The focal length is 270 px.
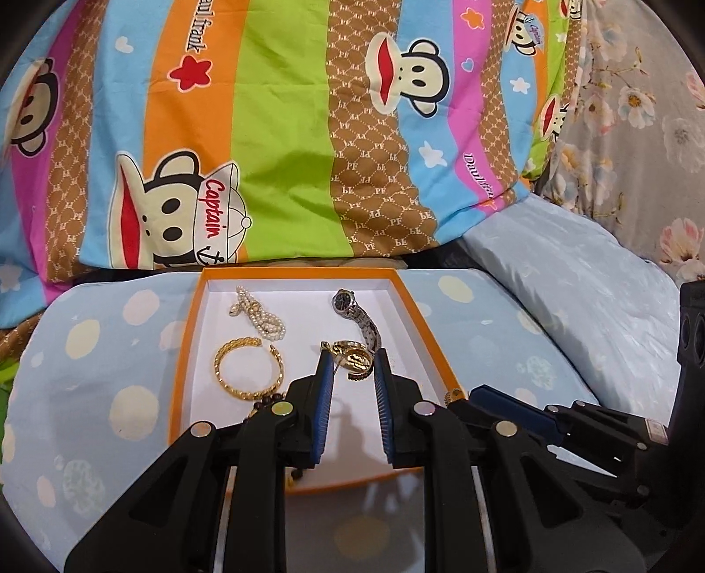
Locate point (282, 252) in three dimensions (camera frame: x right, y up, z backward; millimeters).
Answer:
(-94, 46, -359)

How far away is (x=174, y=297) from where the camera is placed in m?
0.24

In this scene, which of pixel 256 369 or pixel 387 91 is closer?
pixel 256 369

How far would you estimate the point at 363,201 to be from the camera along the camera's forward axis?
1.278ft

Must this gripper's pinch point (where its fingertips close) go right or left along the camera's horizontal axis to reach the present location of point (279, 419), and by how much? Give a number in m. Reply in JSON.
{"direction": "left", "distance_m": 0.022}

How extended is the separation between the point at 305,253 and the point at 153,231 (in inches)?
8.31

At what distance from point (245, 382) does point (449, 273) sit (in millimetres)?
297

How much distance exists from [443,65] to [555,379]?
59.4 centimetres

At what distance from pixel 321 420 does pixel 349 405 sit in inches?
4.94

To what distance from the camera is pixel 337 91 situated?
0.35 m

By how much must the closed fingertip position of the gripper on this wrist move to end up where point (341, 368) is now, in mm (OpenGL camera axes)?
(-9, -34, -91)

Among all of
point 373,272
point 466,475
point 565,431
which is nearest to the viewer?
point 466,475

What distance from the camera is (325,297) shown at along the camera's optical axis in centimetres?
28.2

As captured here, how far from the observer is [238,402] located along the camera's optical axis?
0.578 ft

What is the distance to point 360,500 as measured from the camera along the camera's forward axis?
0.14 m

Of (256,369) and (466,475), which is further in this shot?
(256,369)

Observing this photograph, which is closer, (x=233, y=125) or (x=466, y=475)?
(x=466, y=475)

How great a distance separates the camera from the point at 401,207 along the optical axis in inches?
15.08

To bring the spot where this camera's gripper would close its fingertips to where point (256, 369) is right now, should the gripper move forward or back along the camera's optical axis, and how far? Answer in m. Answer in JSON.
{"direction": "forward", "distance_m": 0.072}

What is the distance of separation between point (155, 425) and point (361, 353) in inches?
7.06

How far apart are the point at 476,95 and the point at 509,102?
154 millimetres

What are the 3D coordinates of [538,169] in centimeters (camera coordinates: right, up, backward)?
(65.7, 41.1, -72.7)

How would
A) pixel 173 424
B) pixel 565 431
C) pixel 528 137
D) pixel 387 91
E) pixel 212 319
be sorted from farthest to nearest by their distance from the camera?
pixel 528 137, pixel 387 91, pixel 212 319, pixel 173 424, pixel 565 431

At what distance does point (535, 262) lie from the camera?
1.214ft

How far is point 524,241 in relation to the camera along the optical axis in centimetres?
41.9

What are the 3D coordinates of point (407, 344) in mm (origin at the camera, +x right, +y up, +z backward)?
(53, -56, -252)

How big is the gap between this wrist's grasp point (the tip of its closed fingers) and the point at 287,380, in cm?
9.6
